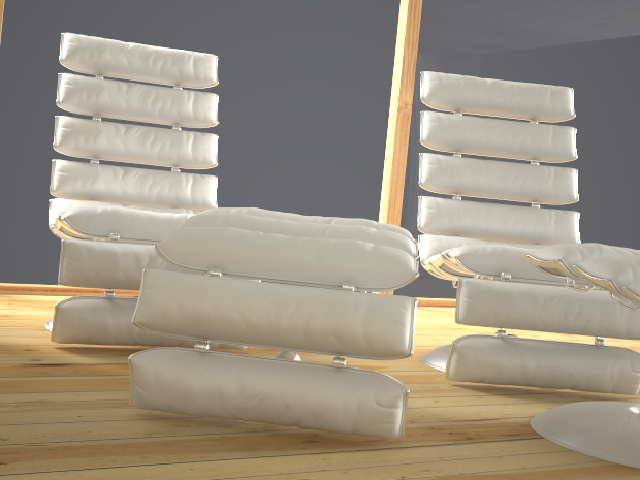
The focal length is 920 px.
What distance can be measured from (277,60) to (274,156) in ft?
1.37

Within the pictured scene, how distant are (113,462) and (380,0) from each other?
3072mm

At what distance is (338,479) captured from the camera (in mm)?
1607

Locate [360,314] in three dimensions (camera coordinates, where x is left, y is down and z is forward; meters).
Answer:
(-0.08, 0.15, 1.81)

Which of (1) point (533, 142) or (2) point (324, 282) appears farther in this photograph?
(1) point (533, 142)

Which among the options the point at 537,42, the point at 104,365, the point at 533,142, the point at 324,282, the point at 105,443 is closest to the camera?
the point at 105,443

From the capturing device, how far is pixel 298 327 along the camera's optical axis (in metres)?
1.81

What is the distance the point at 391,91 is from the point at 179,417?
266 cm

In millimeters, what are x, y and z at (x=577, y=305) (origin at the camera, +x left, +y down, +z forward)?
(-697, 175, 2486)

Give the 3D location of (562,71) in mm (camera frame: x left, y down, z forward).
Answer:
(-1279, -889, 4796)

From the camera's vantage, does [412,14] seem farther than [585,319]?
Yes

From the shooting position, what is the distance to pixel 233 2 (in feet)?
12.5

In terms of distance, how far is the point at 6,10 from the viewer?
3365mm

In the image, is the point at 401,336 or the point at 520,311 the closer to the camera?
the point at 401,336

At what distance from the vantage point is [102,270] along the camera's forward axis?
2.46m

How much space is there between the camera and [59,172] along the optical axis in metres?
3.02

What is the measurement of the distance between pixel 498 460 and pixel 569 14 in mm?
3514

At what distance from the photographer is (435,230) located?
3.08m

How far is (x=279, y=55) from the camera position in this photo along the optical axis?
3.95 m

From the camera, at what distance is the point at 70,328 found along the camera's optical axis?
8.15 feet

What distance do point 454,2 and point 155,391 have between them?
310 centimetres

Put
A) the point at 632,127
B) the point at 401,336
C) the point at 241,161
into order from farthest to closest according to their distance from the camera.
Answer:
the point at 632,127 > the point at 241,161 > the point at 401,336

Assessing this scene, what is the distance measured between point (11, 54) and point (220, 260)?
6.16 feet
